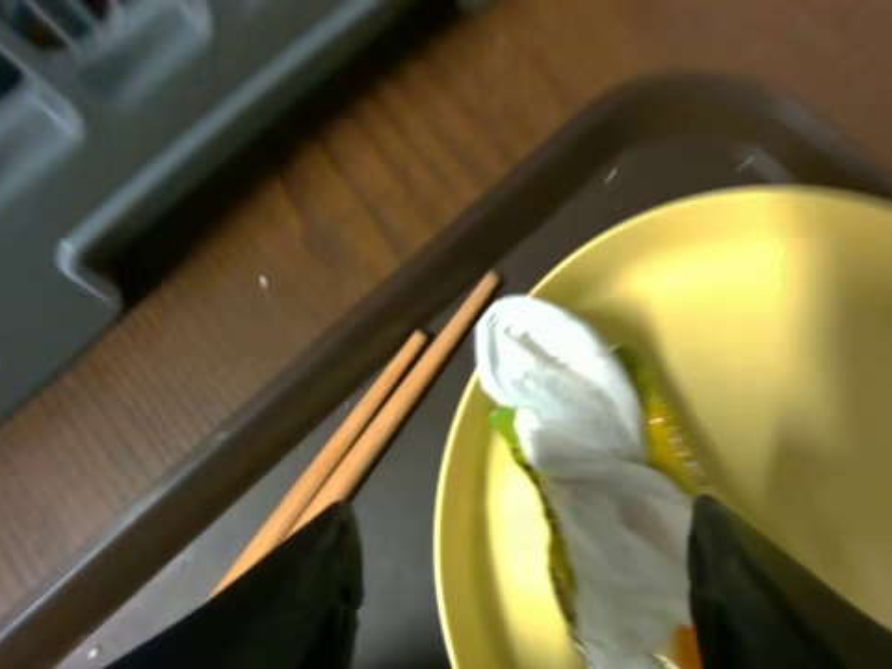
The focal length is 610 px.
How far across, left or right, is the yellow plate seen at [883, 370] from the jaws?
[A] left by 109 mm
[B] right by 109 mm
[B]
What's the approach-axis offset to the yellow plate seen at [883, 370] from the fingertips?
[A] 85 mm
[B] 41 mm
[A]
